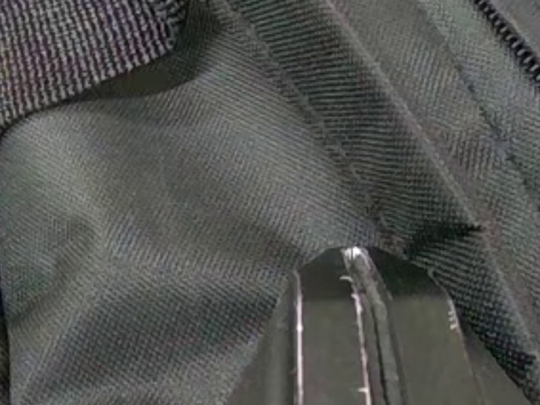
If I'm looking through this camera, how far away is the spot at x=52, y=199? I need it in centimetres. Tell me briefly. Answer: The spot at x=52, y=199 sits about 11.3 cm away.
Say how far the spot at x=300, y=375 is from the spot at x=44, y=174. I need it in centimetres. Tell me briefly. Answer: I get 6.4 cm.
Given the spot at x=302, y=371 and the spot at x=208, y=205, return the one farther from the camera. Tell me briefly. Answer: The more distant is the spot at x=208, y=205.
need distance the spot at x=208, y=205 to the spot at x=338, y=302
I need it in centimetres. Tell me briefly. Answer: Around 3.9 cm.
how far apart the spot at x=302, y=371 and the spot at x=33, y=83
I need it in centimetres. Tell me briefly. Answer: roughly 7.6 cm
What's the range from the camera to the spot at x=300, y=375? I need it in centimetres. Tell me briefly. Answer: The spot at x=300, y=375 sits about 6.7 cm away.
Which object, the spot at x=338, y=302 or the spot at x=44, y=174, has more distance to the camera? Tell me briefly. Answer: I think the spot at x=44, y=174.
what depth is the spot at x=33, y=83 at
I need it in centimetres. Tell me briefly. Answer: Looks like 12.2 cm.
